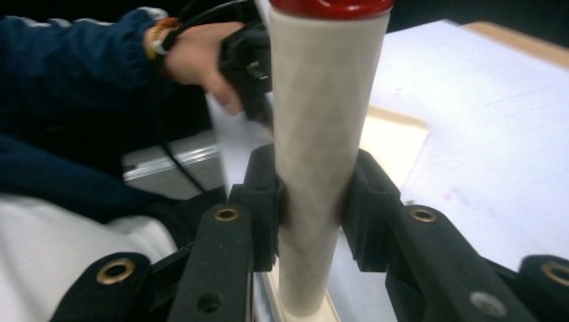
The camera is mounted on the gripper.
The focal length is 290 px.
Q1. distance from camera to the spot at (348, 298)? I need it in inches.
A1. Around 8.6 in.

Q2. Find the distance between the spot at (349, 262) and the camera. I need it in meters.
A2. Roughly 0.239 m.

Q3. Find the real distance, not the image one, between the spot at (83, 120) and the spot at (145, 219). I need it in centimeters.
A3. Around 17.4 cm.

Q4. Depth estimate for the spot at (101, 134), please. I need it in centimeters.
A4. It's roughly 43.5 cm from the lens.

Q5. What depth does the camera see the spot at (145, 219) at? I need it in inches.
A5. I'd estimate 14.4 in.

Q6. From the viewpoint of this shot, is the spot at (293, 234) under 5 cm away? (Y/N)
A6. N

